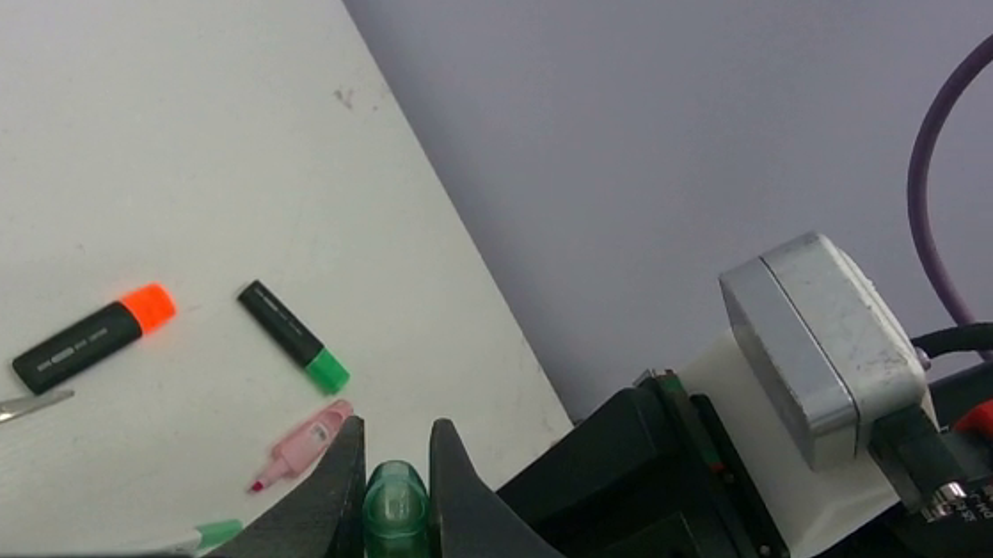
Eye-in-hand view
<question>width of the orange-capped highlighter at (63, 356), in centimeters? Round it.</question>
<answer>I'd estimate 3 cm.</answer>
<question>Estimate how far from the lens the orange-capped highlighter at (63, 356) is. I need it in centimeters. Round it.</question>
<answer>Somewhere near 39 cm.</answer>
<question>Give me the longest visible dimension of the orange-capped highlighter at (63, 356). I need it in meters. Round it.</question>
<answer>close to 0.11 m</answer>
